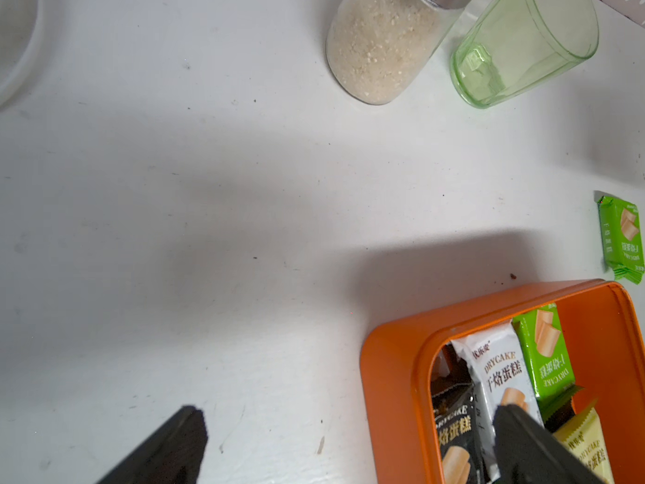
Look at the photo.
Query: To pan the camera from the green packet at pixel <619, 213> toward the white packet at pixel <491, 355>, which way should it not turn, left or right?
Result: right
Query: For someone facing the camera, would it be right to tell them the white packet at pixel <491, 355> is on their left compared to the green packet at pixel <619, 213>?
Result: no
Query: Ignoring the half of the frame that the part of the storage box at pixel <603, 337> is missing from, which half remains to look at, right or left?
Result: right
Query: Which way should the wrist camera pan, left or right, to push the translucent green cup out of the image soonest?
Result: left
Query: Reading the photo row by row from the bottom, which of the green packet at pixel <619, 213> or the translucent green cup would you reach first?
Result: the green packet
